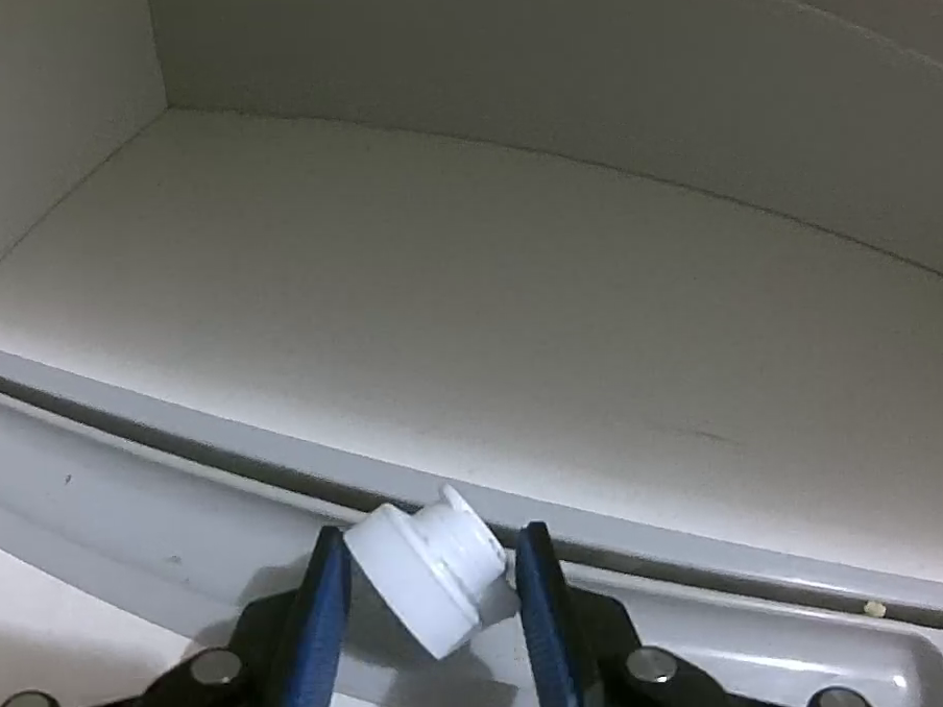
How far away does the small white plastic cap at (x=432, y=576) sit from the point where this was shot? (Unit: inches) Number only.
4.3
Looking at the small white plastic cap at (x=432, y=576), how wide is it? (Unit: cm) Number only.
2.3
